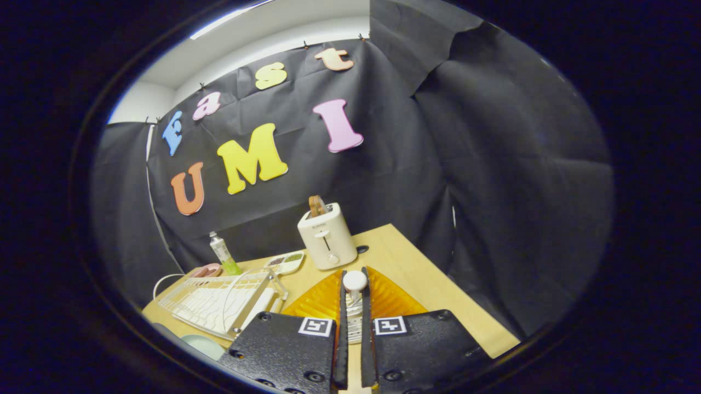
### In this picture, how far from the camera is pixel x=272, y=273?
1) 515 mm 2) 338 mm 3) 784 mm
2)

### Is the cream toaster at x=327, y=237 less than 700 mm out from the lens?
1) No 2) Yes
2)

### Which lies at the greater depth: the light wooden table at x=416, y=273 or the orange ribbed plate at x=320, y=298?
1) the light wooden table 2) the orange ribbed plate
1)

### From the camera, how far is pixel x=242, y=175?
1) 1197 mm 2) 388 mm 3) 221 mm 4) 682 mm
4)

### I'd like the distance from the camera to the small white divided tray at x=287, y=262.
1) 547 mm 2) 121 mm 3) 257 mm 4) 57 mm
1)

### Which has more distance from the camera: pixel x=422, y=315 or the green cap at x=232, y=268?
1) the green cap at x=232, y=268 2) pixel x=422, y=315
1)

